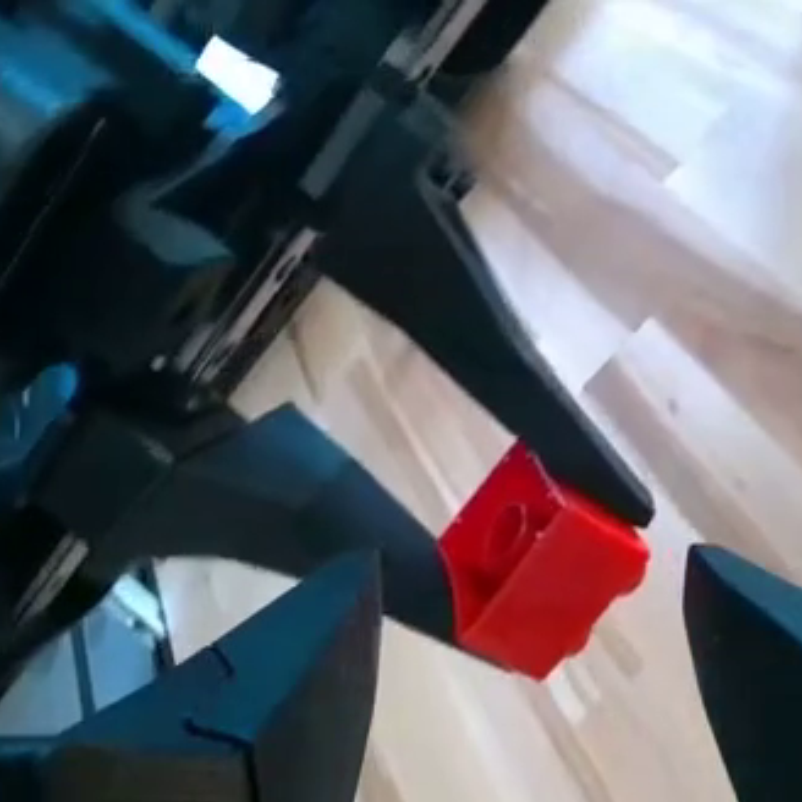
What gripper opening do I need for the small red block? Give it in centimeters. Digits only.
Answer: 3.4
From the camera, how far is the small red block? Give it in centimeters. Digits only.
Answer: 13.5
